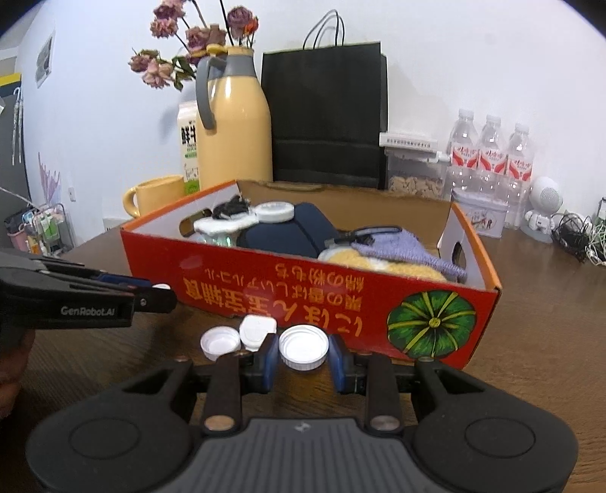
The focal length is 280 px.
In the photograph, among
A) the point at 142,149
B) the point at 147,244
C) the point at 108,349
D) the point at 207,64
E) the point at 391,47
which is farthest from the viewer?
the point at 142,149

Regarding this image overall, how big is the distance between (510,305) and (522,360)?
0.086 metres

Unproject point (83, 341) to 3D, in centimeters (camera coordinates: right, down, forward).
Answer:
(-20.2, 6.2, 19.5)

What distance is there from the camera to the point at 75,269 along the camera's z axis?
16.2 cm

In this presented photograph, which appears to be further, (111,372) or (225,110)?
(225,110)

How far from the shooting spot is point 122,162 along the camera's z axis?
2.863 feet

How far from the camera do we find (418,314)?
165mm

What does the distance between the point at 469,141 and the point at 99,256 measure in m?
0.693

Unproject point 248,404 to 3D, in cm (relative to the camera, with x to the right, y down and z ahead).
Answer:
(-3.4, 8.1, 15.9)

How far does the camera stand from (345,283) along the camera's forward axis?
17.2 cm

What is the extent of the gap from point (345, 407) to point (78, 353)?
224mm

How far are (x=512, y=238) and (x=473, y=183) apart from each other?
0.132m

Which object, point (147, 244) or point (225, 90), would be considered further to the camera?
point (225, 90)

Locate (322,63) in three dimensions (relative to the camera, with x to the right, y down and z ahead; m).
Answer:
(0.035, -0.394, 0.421)

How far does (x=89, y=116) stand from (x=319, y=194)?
124.4cm

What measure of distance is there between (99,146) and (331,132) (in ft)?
3.507

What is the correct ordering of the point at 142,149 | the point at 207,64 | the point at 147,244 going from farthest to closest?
the point at 142,149 → the point at 207,64 → the point at 147,244

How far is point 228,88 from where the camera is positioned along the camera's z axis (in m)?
0.377

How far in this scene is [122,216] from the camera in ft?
3.323

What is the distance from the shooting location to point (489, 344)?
0.196 meters

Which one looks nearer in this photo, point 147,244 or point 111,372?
point 111,372

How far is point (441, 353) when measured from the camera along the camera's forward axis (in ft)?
0.567

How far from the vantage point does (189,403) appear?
0.080 metres
